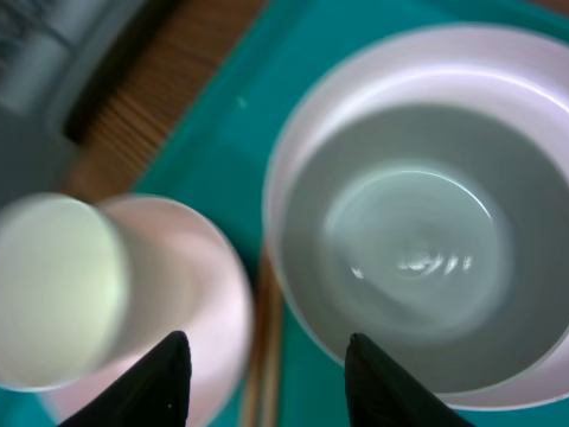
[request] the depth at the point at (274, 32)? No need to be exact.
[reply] roughly 22 cm
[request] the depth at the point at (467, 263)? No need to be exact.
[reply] roughly 18 cm
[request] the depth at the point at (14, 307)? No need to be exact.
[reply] roughly 12 cm
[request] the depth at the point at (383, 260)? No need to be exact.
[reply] roughly 19 cm
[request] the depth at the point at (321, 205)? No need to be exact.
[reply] roughly 20 cm
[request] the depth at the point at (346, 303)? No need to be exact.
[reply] roughly 19 cm
